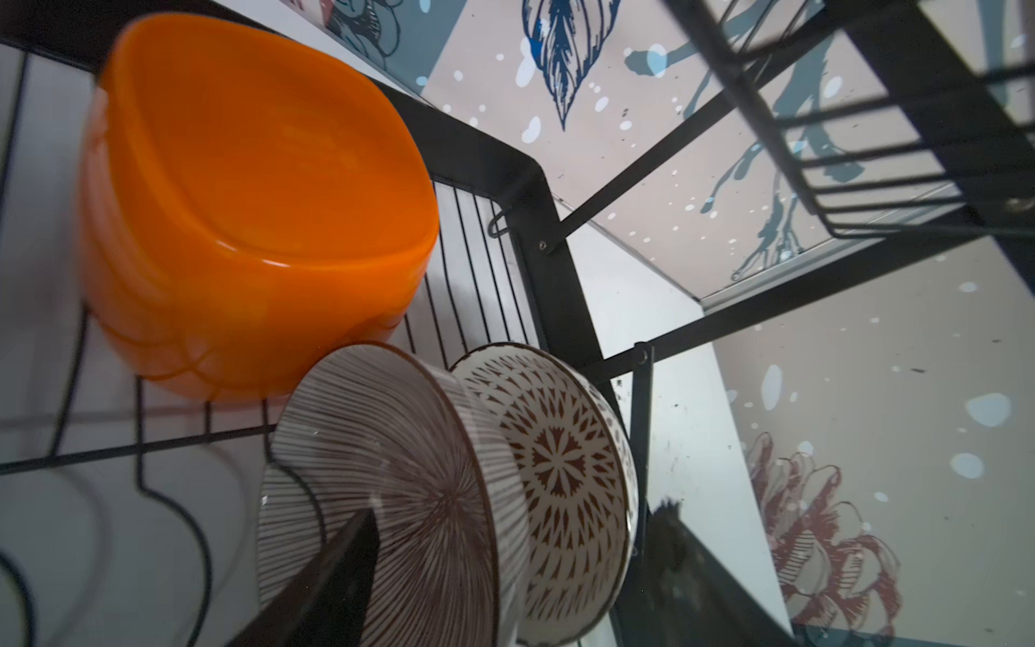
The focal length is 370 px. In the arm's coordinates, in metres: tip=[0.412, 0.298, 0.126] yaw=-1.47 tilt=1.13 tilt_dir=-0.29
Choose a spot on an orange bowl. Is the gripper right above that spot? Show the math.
Orange bowl: at (260, 212)
Spot straight below the gripper: (511, 526)
Error right in the picture ≈ -0.074 m
Error up in the picture ≈ 0.069 m
Picture right, in the arm's axes = (cos(yaw), sin(yaw)) = (cos(-1.47), sin(-1.47)) = (0.101, -0.995)
Picture up, in the arm's axes = (-sin(yaw), cos(yaw)) = (0.995, 0.101)
Move = error right · picture right + error up · picture up = -0.074 · (0.101, -0.995) + 0.069 · (0.995, 0.101) = (0.061, 0.081) m
Goal = tip + move = (0.412, 0.298) + (0.061, 0.081) = (0.473, 0.379) m
Distance to move = √(0.061² + 0.081²) = 0.101 m
Lined up (within 0.02 m)? 0.101 ≥ 0.02, so no
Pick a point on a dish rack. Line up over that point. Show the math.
Dish rack: at (490, 178)
Spot straight below the gripper: (511, 526)
Error right in the picture ≈ 0.047 m, after correcting for the viewing angle (in raw pixels, the point is left of the landing spot)
Error up in the picture ≈ 0.233 m
Picture right, in the arm's axes = (cos(yaw), sin(yaw)) = (cos(-1.47), sin(-1.47)) = (0.101, -0.995)
Picture up, in the arm's axes = (-sin(yaw), cos(yaw)) = (0.995, 0.101)
Move = error right · picture right + error up · picture up = 0.047 · (0.101, -0.995) + 0.233 · (0.995, 0.101) = (0.237, -0.023) m
Goal = tip + move = (0.412, 0.298) + (0.237, -0.023) = (0.649, 0.275) m
Distance to move = √(0.237² + (-0.023)²) = 0.238 m
Lined up before the move (within 0.02 m)? 0.238 ≥ 0.02, so no
